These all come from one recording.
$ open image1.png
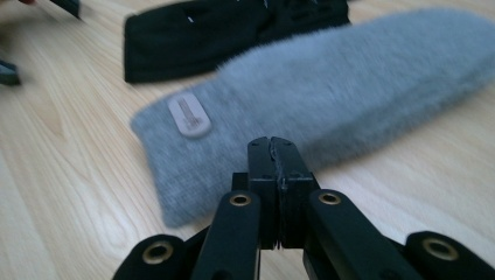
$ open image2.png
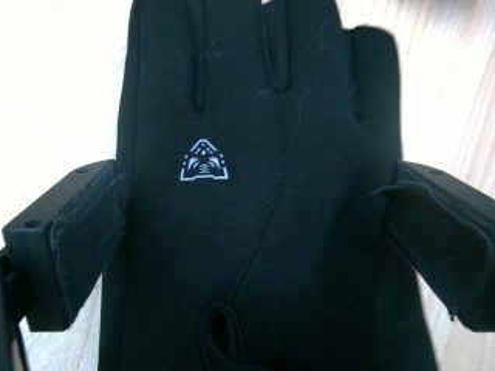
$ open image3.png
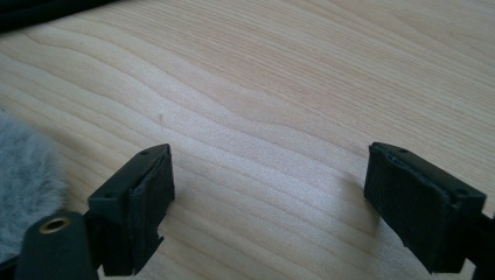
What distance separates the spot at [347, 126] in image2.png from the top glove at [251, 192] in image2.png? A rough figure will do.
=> 45 mm.
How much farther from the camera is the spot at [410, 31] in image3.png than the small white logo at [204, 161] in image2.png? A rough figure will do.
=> 37 mm.
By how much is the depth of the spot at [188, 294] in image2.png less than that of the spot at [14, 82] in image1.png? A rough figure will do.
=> 116 mm.
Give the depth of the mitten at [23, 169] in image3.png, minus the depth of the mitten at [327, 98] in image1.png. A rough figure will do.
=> -58 mm.
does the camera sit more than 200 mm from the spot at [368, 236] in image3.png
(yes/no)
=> No.
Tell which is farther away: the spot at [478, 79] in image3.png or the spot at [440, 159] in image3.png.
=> The spot at [478, 79] in image3.png.
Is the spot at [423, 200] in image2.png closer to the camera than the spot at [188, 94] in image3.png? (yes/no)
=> Yes.
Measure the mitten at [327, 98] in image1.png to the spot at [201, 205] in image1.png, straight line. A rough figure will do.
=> 92 mm.
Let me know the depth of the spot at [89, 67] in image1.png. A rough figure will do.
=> 222 mm.
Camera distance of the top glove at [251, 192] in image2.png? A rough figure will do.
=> 114 mm.
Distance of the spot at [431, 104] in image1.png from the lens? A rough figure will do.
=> 151 mm.
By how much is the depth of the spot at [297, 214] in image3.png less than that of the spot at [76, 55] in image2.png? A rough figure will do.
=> 42 mm.
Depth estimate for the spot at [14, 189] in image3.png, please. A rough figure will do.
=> 87 mm.
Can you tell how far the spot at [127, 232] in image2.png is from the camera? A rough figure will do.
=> 106 mm.
